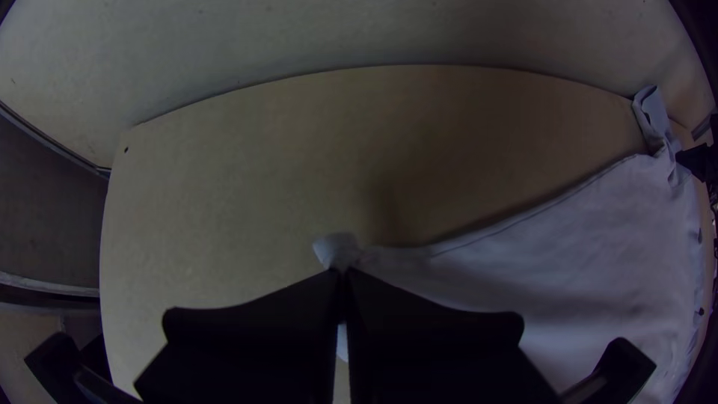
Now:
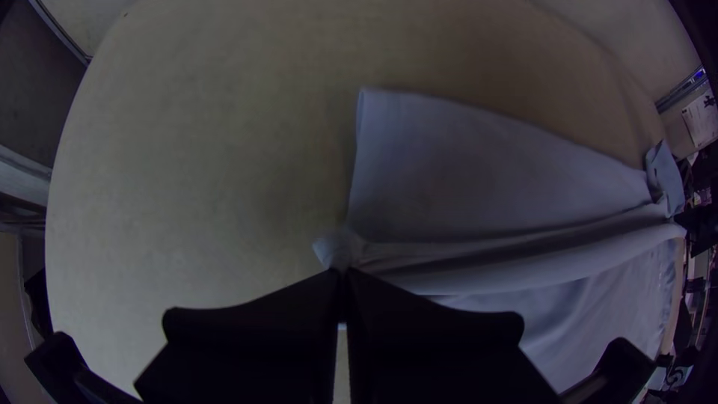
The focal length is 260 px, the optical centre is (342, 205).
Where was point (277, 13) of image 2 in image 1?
[338, 229]
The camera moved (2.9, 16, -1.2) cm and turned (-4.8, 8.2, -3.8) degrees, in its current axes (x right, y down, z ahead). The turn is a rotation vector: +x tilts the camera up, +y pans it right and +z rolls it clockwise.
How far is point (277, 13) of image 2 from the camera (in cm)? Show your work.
Match in image 1: (338, 229)
Lens distortion: too large to triangulate
Depth by eye ≈ 16.5 cm
